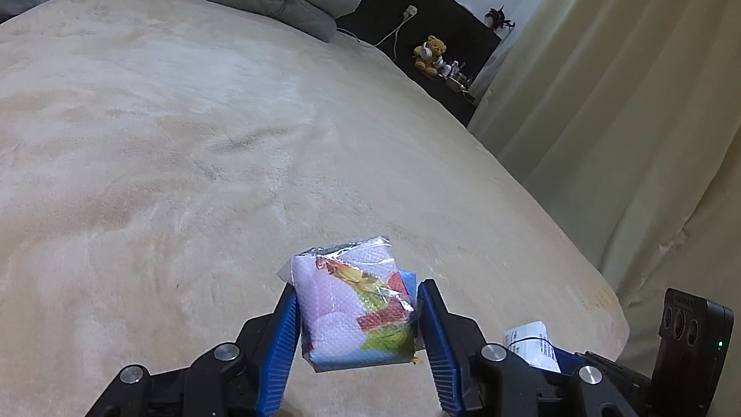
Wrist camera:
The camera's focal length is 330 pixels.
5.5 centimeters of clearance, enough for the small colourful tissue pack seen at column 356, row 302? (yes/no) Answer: yes
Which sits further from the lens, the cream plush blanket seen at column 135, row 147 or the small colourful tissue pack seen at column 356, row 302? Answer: cream plush blanket
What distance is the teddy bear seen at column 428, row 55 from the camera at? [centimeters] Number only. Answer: 194.9
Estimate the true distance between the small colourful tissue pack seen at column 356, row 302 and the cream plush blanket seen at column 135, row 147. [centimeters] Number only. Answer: 27.2
